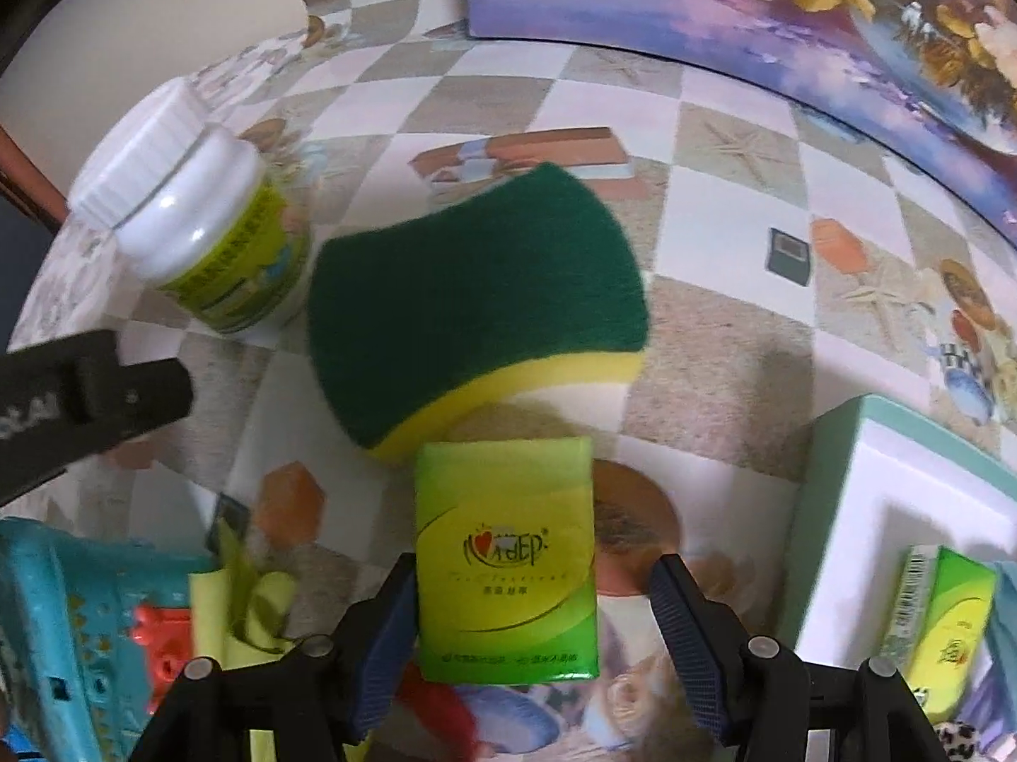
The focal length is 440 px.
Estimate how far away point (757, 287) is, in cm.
14.0
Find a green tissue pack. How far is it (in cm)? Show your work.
Position in the image: (506, 514)
Endpoints: (417, 565), (592, 560)
Size in pixels = √((592 − 417)² + (565 − 560)²) = 175 px
Real size ≈ 4.2 cm
Distance from the camera = focal length × real size ÷ size in pixels = 440 × 4.2 ÷ 175 = 10.6 cm
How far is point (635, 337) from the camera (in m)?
0.11
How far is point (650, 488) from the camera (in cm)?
12.9
